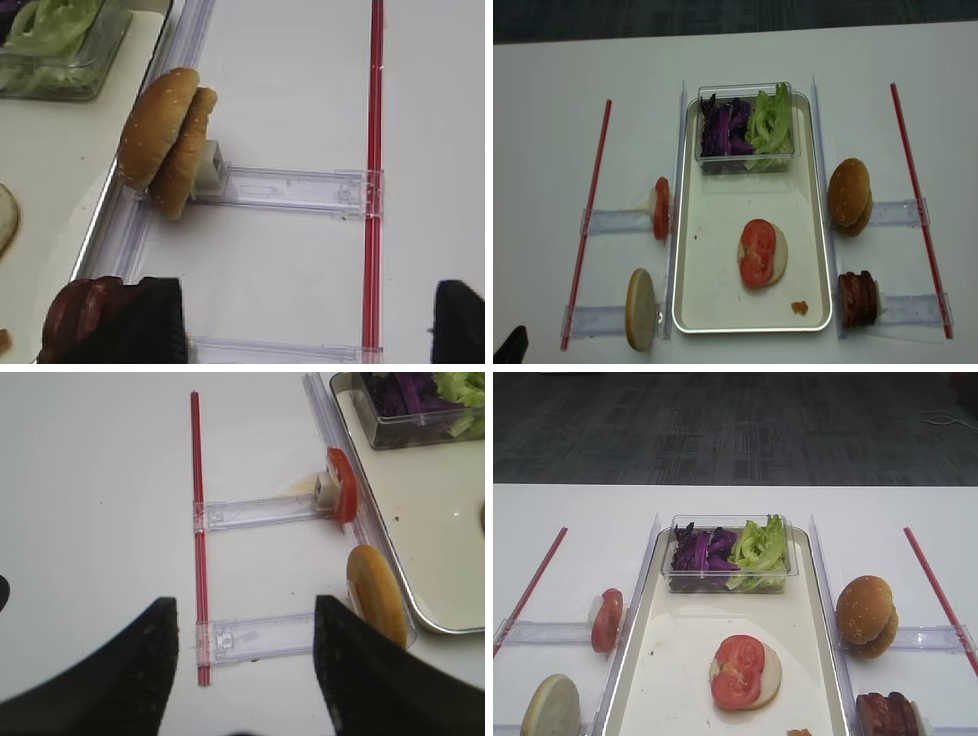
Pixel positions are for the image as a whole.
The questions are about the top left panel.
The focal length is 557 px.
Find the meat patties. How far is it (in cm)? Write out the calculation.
Location: (82, 311)
Edges: (42, 341), (114, 277)
Size in pixels = √((114 - 42)² + (341 - 277)²) = 96 px
True size ≈ 4.9 cm
Depth = focal length × true size / size in pixels = 557 × 4.9 / 96 = 28.4 cm
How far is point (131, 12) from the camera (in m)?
0.512
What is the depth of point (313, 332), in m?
0.344
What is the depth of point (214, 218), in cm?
39.3
